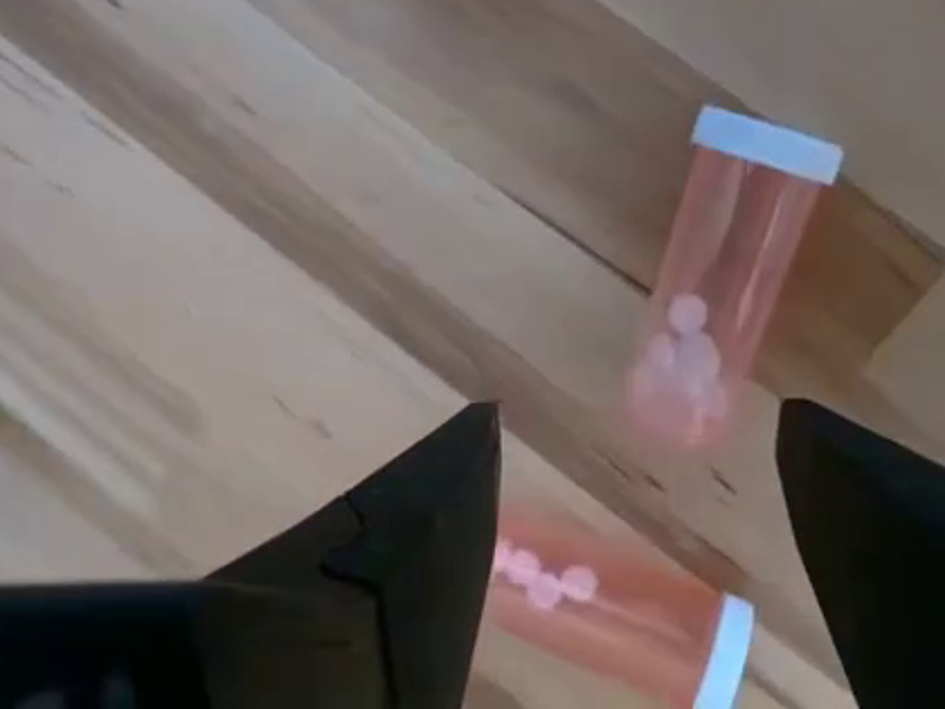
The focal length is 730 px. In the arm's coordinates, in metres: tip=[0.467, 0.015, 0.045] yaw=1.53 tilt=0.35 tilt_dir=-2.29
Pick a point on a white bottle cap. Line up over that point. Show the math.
White bottle cap: at (739, 136)
Where the gripper would land: (688, 370)
Error right in the image ≈ 0.009 m
Error up in the image ≈ 0.045 m
Image right, in the arm's axes = (cos(yaw), sin(yaw)) = (cos(1.53), sin(1.53)) = (0.041, 0.999)
Image up, in the arm's axes = (-sin(yaw), cos(yaw)) = (-0.999, 0.041)
Move = error right · image right + error up · image up = 0.009 · (0.041, 0.999) + 0.045 · (-0.999, 0.041) = (-0.045, 0.011) m
Goal = tip + move = (0.467, 0.015) + (-0.045, 0.011) = (0.422, 0.026) m
Length of the move = √((-0.045)² + 0.011²) = 0.046 m
Lined up before moving (within 0.02 m)? 0.046 ≥ 0.02, so no
